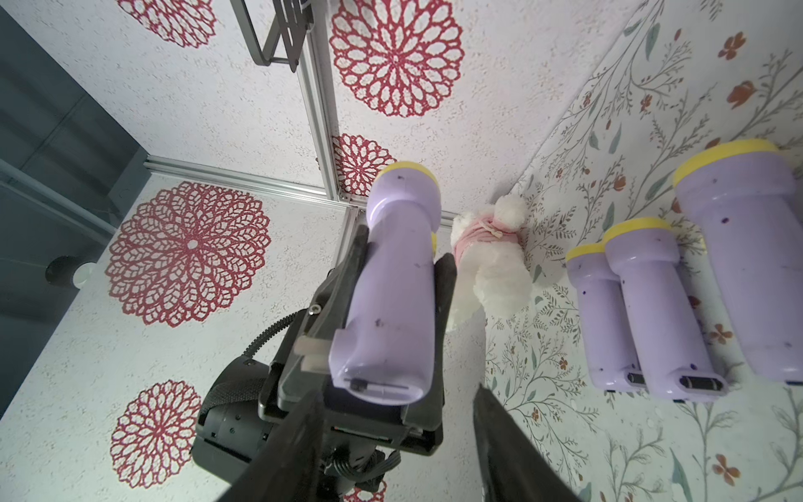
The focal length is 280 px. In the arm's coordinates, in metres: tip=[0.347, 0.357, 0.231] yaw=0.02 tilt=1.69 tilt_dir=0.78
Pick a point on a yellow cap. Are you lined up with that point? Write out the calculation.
Yellow cap: at (637, 224)
Going straight down, the gripper lands at: (399, 406)
Offset right in the picture ≈ 0.138 m
Offset up in the picture ≈ 0.097 m
Picture right, in the arm's axes = (cos(yaw), sin(yaw)) = (cos(0.02), sin(0.02)) = (1.000, 0.020)
Picture up, in the arm's axes = (-sin(yaw), cos(yaw)) = (-0.020, 1.000)
Move = offset right · picture right + offset up · picture up = 0.138 · (1.000, 0.020) + 0.097 · (-0.020, 1.000) = (0.136, 0.100) m
Target = tip + move = (0.347, 0.357) + (0.136, 0.100) = (0.483, 0.457) m
Length of the move = √(0.136² + 0.100²) = 0.169 m
Lined up (within 0.02 m)? 0.169 ≥ 0.02, so no
